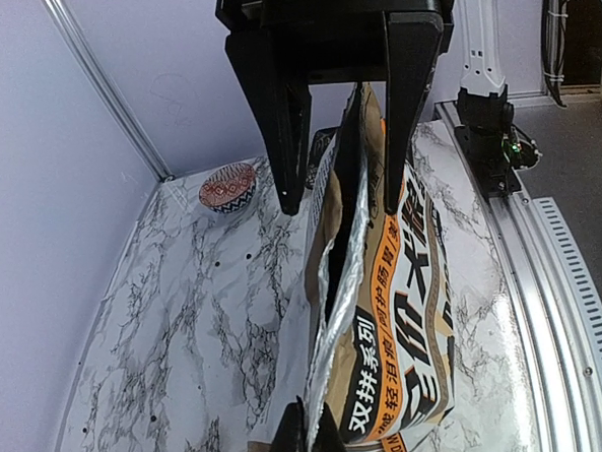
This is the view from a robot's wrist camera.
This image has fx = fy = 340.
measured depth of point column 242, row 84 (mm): 129
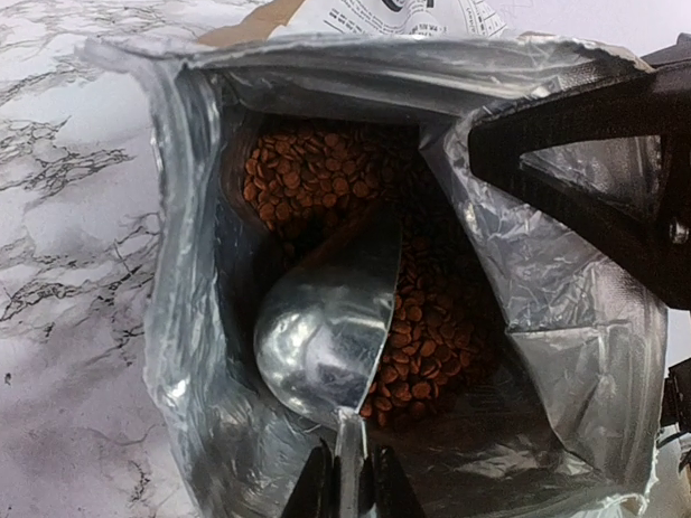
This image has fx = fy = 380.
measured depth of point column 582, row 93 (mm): 73
